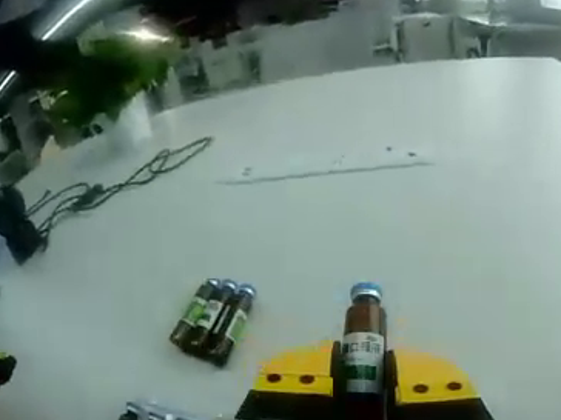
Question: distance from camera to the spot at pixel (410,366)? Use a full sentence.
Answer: Measured from the camera, the spot at pixel (410,366) is 8.6 cm away.

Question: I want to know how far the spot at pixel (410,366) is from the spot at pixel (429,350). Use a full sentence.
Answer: Taking depth into account, the spot at pixel (410,366) and the spot at pixel (429,350) are 11.1 cm apart.

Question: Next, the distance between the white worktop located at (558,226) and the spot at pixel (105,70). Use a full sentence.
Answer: The white worktop located at (558,226) and the spot at pixel (105,70) sit about 90.8 cm from each other.

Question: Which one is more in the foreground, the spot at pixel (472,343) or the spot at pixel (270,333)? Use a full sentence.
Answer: The spot at pixel (472,343) and the spot at pixel (270,333) differ in depth, and the closer of them is the spot at pixel (472,343).

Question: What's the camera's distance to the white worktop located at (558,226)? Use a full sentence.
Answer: In this image, the depth of the white worktop located at (558,226) is roughly 20.4 cm.

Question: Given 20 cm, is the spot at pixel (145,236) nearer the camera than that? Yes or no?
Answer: No.

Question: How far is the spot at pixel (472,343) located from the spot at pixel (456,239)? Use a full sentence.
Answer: The real-world distance between the spot at pixel (472,343) and the spot at pixel (456,239) is approximately 10.3 cm.

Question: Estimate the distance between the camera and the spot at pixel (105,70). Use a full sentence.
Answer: From where the picture was taken, the spot at pixel (105,70) is about 67.9 cm away.

